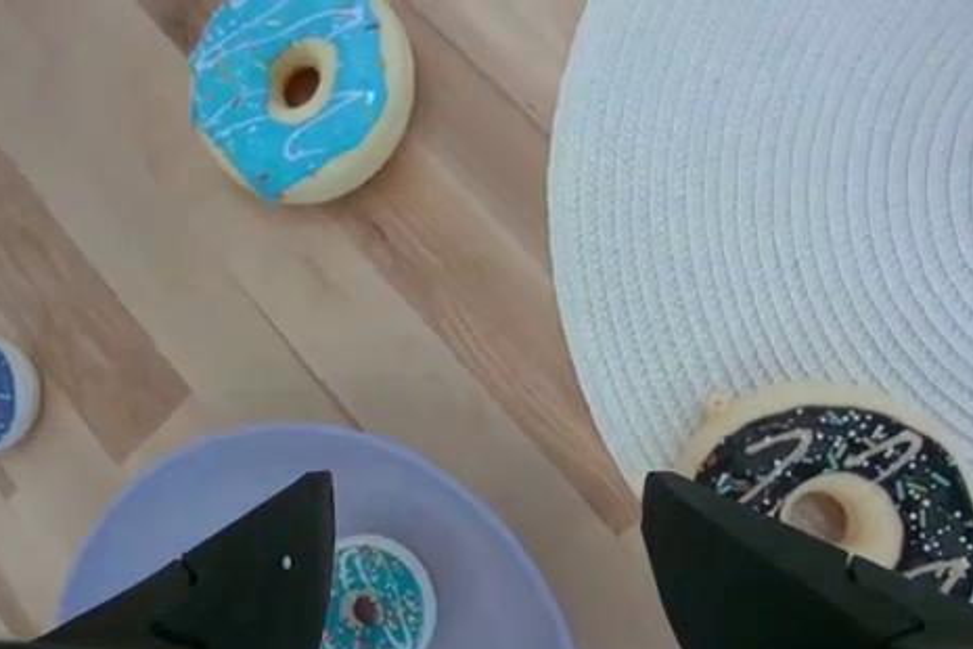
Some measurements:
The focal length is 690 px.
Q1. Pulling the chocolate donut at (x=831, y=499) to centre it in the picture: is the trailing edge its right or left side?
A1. right

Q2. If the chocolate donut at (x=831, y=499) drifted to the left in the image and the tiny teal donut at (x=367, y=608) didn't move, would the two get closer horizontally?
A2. yes

